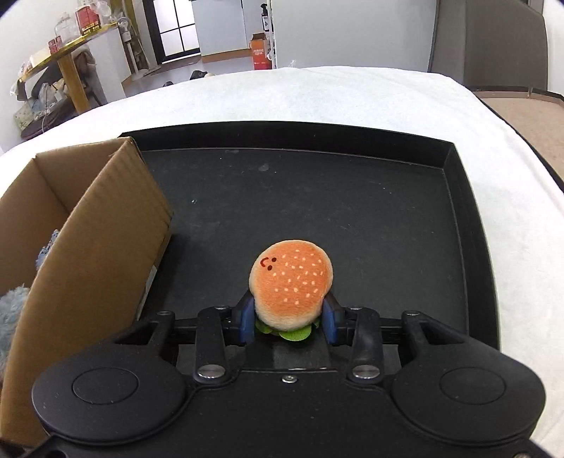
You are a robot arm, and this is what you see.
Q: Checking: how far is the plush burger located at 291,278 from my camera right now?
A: Somewhere near 12.2 cm.
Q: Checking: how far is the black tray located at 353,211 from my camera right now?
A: Somewhere near 21.1 cm.
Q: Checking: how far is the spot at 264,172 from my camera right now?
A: Somewhere near 25.0 cm.
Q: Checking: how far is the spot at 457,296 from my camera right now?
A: Somewhere near 15.8 cm.
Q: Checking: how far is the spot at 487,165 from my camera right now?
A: Somewhere near 24.8 cm.
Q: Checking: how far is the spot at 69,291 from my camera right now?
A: Somewhere near 9.7 cm.
